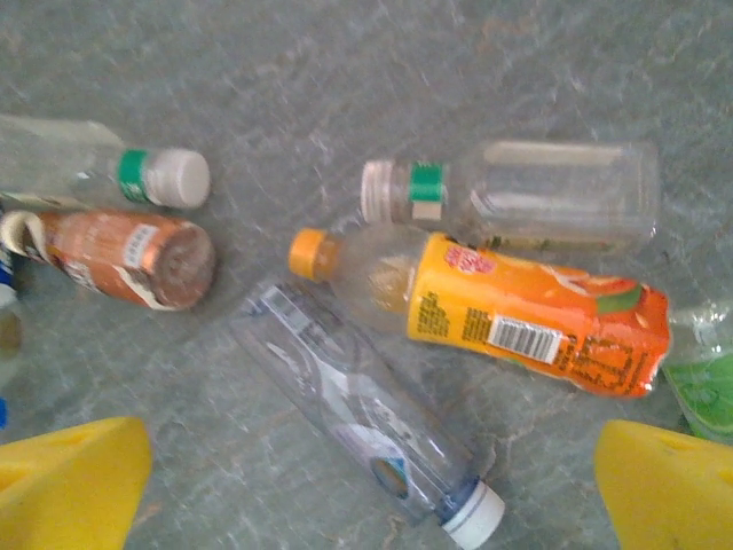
Input: Suppose the orange-labelled bottle at (515, 322) and the brown-labelled bottle at (127, 258) swapped spots. In the image, which side of the orange-labelled bottle at (515, 322) would the brown-labelled bottle at (127, 258) then be on: left or right?
Output: right
Input: In the image, which direction should the orange-labelled bottle at (515, 322) be nudged to increase its distance from the brown-labelled bottle at (127, 258), right or left?
Output: right
